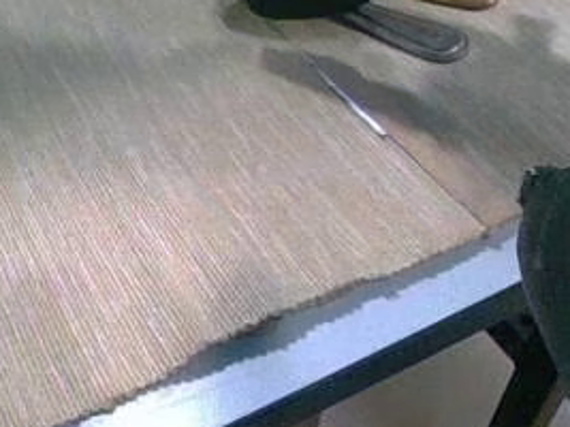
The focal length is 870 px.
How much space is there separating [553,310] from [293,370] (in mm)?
132

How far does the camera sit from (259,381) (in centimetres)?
22.2

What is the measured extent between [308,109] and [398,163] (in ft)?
0.115

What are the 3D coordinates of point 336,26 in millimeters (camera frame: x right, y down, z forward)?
(18, -68, 318)

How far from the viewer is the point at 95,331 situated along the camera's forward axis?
225mm

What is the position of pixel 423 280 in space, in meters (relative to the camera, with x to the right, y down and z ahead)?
(0.037, 0.018, 0.247)

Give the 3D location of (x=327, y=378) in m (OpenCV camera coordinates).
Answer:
(0.010, 0.041, 0.227)

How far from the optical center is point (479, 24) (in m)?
0.326

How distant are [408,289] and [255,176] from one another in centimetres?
5.7

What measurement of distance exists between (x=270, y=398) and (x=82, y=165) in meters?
0.093

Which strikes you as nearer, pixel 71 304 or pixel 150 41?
pixel 71 304

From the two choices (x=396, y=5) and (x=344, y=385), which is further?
(x=396, y=5)

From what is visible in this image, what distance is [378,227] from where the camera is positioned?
0.256 meters

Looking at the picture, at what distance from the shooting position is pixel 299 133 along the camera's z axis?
278 mm

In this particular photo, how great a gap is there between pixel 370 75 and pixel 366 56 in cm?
1.1

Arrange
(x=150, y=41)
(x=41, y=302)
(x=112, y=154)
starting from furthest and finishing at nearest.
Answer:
(x=150, y=41) → (x=112, y=154) → (x=41, y=302)

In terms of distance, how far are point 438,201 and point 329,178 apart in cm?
3.2

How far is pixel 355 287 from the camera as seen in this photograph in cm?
24.3

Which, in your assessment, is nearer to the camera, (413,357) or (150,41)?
(413,357)

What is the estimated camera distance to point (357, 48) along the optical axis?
310 millimetres

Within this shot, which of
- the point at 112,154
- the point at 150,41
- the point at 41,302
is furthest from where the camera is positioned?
the point at 150,41

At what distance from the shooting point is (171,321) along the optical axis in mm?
229

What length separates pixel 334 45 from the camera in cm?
31.0
